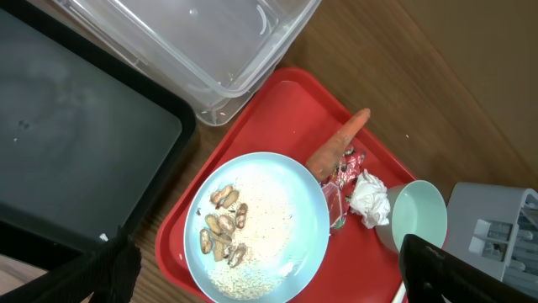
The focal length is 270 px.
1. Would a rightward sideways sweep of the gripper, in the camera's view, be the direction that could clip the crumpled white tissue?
yes
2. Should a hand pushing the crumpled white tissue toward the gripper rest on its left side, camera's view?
no
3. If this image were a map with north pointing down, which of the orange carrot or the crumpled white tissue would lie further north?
the crumpled white tissue
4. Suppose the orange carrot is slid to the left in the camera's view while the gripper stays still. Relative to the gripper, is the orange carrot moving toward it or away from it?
toward it
